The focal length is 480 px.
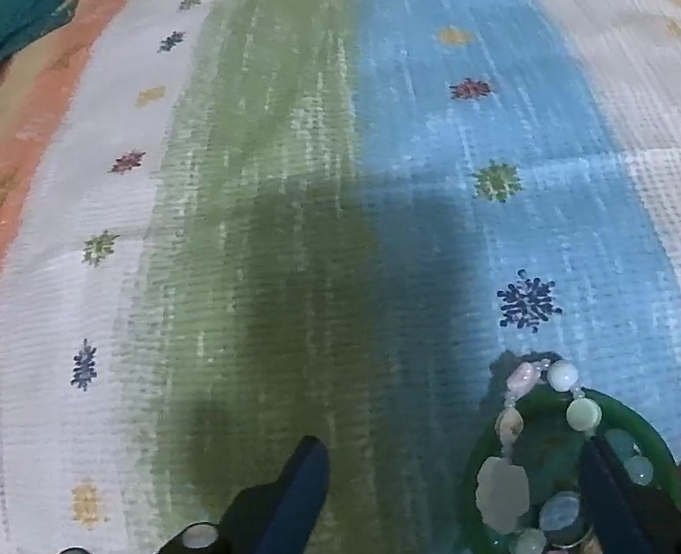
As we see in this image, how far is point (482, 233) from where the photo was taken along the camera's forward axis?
0.590ft

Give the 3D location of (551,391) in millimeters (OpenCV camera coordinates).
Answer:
(68, 37, 140)

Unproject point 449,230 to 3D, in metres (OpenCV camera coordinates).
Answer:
(0.042, -0.018, 0.184)

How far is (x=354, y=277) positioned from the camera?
18.5 cm

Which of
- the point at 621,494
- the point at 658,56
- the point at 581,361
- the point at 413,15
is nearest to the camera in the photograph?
the point at 621,494

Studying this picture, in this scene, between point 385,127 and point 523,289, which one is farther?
point 385,127

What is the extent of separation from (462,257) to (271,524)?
0.413 ft

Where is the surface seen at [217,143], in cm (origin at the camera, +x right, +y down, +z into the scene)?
(-6.6, -6.9, 23.7)

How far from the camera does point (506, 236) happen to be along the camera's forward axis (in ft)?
0.58

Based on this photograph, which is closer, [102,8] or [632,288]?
[632,288]

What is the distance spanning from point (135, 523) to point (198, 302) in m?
0.09

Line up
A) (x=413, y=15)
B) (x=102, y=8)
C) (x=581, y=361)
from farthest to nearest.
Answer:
(x=102, y=8), (x=413, y=15), (x=581, y=361)

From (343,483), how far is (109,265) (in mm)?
151

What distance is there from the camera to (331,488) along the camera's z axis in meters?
0.15

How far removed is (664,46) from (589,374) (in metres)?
0.21

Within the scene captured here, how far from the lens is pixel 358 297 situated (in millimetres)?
180

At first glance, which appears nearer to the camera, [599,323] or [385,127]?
[599,323]

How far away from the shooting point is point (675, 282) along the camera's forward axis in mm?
148

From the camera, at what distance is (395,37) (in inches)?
9.87

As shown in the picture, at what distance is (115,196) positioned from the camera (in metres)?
0.24

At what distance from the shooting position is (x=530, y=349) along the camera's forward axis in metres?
0.15

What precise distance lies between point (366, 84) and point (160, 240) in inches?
5.01

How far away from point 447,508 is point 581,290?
0.09 meters
